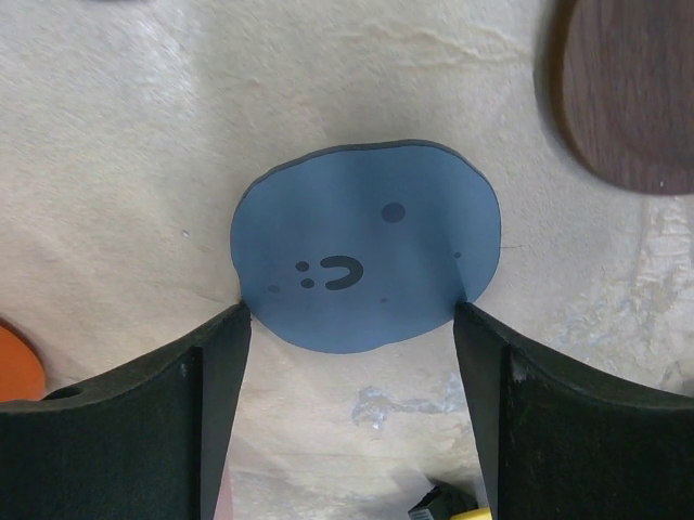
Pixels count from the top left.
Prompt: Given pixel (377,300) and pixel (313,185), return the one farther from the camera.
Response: pixel (377,300)

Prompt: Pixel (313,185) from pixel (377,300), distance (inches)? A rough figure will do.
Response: 2

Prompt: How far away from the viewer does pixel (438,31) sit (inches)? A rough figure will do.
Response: 4

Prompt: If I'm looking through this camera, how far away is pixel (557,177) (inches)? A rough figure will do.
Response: 5

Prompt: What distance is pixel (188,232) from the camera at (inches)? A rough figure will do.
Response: 5

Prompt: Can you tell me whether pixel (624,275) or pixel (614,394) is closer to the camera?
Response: pixel (614,394)

